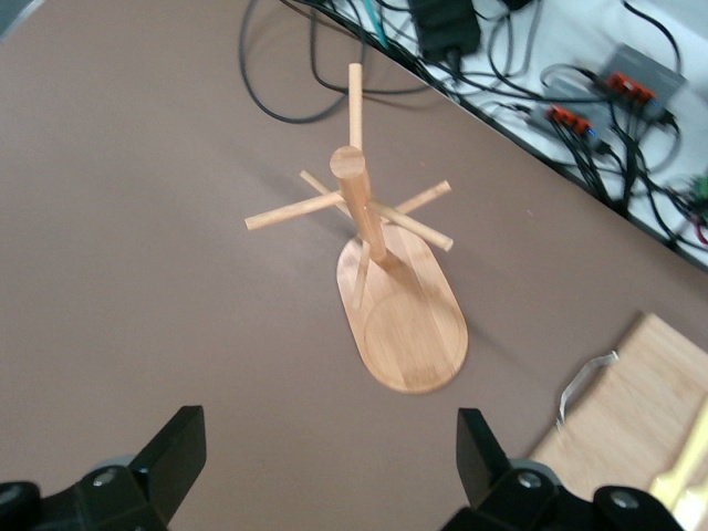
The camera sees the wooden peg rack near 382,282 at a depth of 554mm.
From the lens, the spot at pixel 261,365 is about 563mm away.
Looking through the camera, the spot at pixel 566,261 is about 543mm away.
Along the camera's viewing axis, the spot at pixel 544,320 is 533mm out.
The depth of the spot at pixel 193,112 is 640mm.
